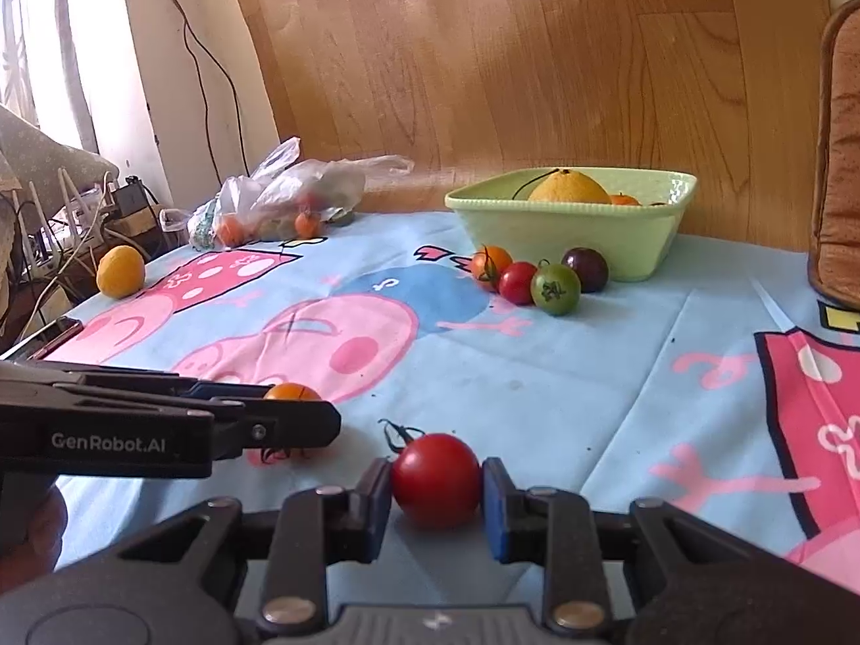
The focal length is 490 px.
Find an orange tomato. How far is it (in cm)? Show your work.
Pixel: (491, 262)
Edge pixels: (478, 282), (499, 247)
Apparent span = sqrt((499 - 478)**2 + (282 - 247)**2) = 41 px
True span ~ 2.6 cm
Distance from the camera = focal length * true span / apparent span = 490 * 2.6 / 41 = 31.1 cm
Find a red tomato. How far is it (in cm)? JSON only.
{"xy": [436, 476], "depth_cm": 12.8}
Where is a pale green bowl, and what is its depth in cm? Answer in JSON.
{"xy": [633, 239], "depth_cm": 26.6}
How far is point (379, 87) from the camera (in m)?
0.533
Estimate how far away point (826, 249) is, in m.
0.285
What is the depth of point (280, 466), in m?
0.191
